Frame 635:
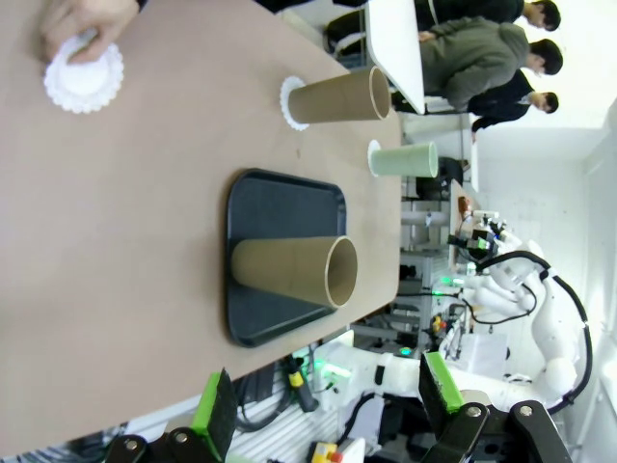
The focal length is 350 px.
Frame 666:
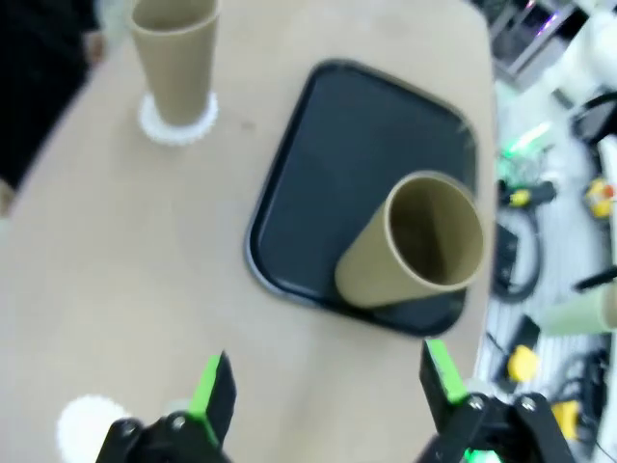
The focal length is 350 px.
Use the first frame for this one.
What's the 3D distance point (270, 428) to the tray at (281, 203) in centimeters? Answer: roughly 58.8 cm
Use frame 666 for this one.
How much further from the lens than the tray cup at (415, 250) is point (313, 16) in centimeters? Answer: roughly 16.6 cm
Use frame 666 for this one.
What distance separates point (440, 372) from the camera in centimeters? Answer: roughly 11.1 cm
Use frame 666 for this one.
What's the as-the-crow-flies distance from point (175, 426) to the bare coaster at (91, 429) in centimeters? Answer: roughly 29.1 cm
